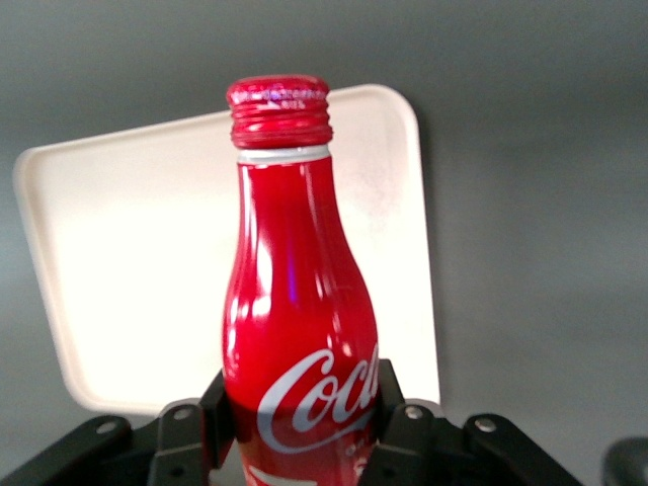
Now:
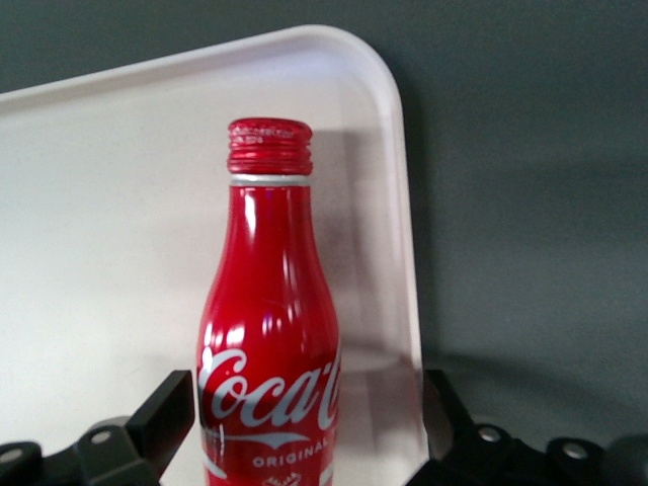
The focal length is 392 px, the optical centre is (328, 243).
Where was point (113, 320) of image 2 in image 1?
hidden
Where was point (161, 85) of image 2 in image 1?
hidden
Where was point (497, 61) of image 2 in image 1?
[461, 102]
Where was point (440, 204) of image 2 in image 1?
[432, 177]
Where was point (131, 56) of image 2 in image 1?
hidden
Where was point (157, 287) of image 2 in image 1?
hidden
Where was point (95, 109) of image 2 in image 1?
hidden
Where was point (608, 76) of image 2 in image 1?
[516, 111]
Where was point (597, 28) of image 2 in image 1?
[510, 87]
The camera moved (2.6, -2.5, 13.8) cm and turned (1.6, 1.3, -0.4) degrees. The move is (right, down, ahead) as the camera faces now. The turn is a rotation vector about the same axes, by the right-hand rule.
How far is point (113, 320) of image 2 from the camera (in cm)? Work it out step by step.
Match in image 1: hidden, so can't triangulate
Estimated depth ≈ 19.7 cm
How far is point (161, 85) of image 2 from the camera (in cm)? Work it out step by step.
Match in image 1: hidden, so can't triangulate
Estimated depth ≈ 17.5 cm
